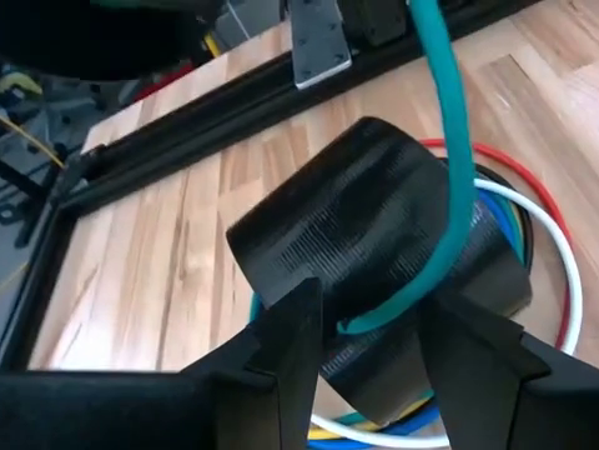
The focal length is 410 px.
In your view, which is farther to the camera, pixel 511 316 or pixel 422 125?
pixel 422 125

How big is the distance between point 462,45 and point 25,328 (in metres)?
0.427

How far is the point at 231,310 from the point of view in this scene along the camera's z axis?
270 millimetres

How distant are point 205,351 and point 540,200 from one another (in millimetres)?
218

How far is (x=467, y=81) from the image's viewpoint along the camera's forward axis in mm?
282

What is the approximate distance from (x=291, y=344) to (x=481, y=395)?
0.033 m

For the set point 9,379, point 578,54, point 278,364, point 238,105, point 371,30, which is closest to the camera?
point 9,379

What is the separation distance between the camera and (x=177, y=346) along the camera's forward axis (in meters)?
0.275

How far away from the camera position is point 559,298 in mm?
178

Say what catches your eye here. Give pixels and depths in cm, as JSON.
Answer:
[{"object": "black tape roll", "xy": [356, 238], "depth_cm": 12.9}]

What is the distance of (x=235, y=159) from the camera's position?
0.364 m

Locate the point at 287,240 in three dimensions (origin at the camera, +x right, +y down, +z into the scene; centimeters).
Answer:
(-0.4, 0.5, 13.7)

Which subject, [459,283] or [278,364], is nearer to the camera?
[278,364]

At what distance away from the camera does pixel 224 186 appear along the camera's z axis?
34.9cm

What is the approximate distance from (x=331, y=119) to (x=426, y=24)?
26.1 cm

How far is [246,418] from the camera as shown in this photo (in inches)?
1.72

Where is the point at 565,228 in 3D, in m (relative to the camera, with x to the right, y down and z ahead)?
(0.132, 0.002, 0.192)

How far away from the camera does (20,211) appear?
2451 mm
